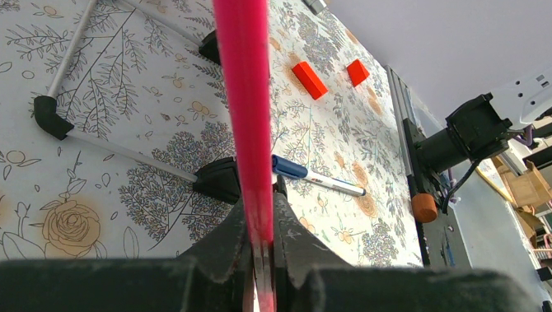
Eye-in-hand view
Of the pair pixel (395, 166) and pixel (188, 127), the one farther out is pixel (395, 166).
The distance from the camera to pixel (243, 63) is 52 mm.
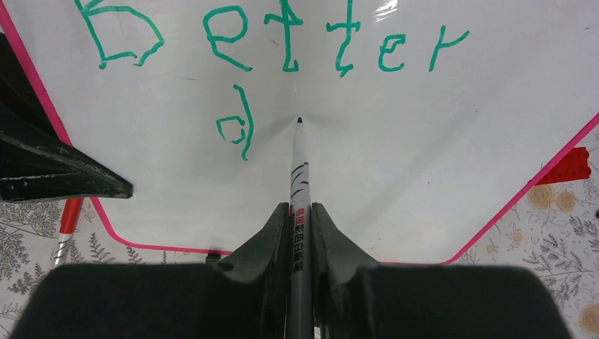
Of the pair pixel (458, 162) and pixel (561, 67), the one farther out is pixel (458, 162).
The distance from the camera to pixel (69, 56) is 161 mm.
